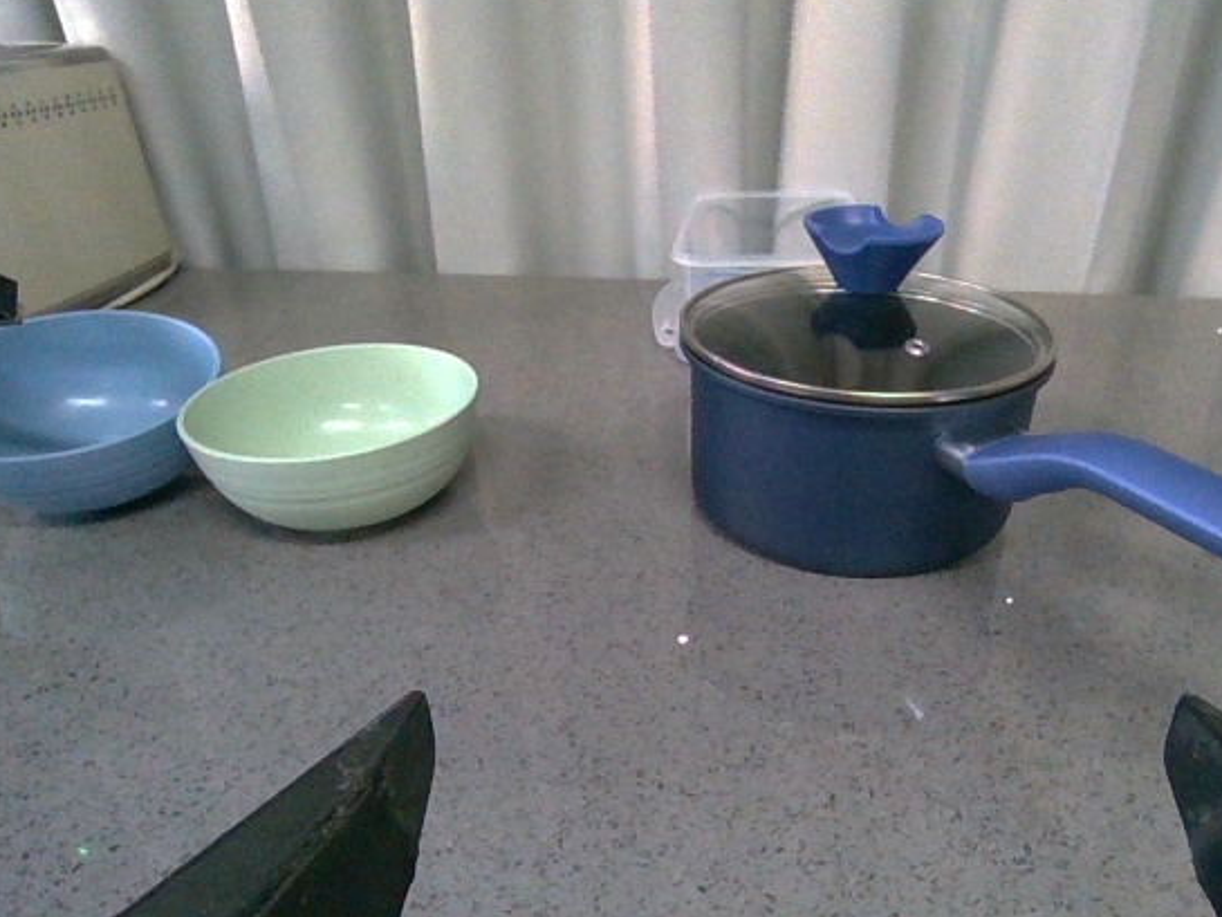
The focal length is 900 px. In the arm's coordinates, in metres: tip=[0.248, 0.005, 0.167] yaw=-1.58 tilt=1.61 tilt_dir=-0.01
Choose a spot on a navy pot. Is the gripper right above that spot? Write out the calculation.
Navy pot: at (857, 451)
Spot straight below the gripper: below the picture
Gap right in the picture ~ 0.047 m
Gap up in the picture ~ 0.247 m
Picture right, in the arm's axes = (cos(yaw), sin(yaw)) = (cos(-1.58), sin(-1.58)) = (-0.009, -1.000)
Picture up, in the arm's axes = (-sin(yaw), cos(yaw)) = (1.000, -0.009)
Move = gap right * picture right + gap up * picture up = 0.047 * (-0.009, -1.000) + 0.247 * (1.000, -0.009) = (0.247, -0.049) m
Target = tip + move = (0.248, 0.005) + (0.247, -0.049) = (0.495, -0.044) m
Distance to move = sqrt(0.247**2 + (-0.049)**2) = 0.252 m
Lined up (within 0.02 m)? 0.252 >= 0.02, so no
